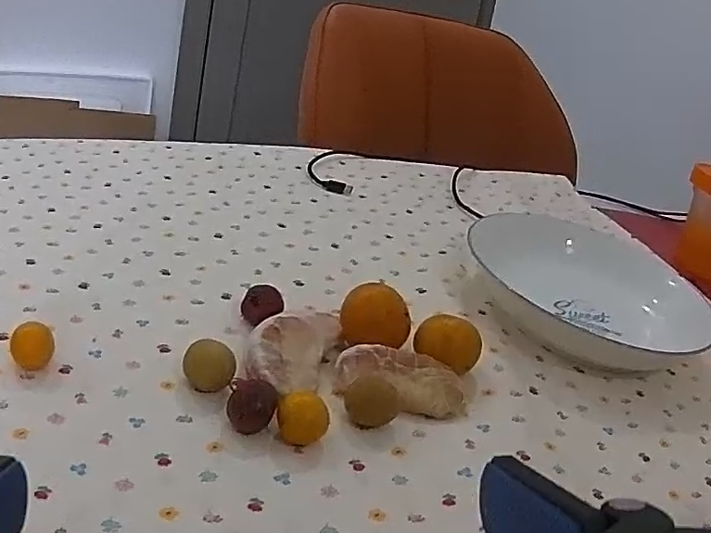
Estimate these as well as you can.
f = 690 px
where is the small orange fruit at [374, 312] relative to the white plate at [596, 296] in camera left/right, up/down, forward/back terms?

210 mm left, 10 mm down, 131 mm back

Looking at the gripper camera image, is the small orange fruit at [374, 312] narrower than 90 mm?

yes

